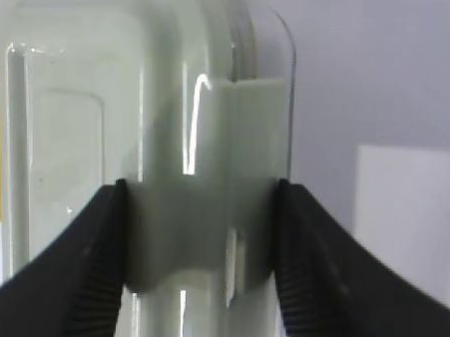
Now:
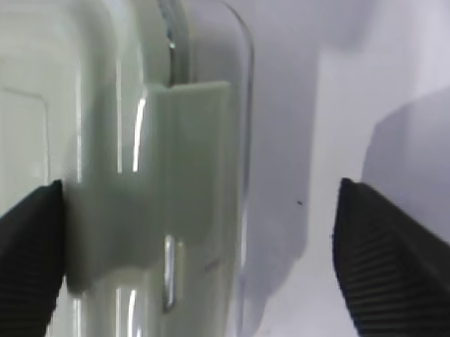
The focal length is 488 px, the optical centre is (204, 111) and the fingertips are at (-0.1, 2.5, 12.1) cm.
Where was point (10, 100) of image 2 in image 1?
[59, 100]
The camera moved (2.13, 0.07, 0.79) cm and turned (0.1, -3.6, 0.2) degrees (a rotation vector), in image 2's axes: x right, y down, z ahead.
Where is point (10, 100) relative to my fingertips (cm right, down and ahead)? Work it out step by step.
In image 1: (59, 100)
Lens distortion: small
Without the rotation = (59, 100) rotated by (-0.1, 3.6, -0.2) degrees = (92, 101)
Disparity in x = 92 − 10 = 82 px
Pixels from centre = 92 − 204 = -112 px
Depth = (focal length × move right − pixels from centre × move ahead) ÷ disparity = (488 × 2.13 − (-112) × 0.79) ÷ 82 = (1039.44 − (-88.48)) ÷ 82 = 1127.92 ÷ 82 = 13.8 cm
Right of the camera = (x − centre x) × depth ÷ focal length = (10 − 204) × 13.8 ÷ 488 = -5.5 cm
Down from the camera = (y − centre y) × depth ÷ focal length = (100 − 111) × 13.8 ÷ 488 = -0.3 cm
From the fingertips = (right, down, depth) − fingertips = (-5.5, -0.3, 13.8) − (-0.1, 2.5, 12.1) = (-5.4, -2.8, 1.7) cm
If I closed now, would that point be between the fingertips? no
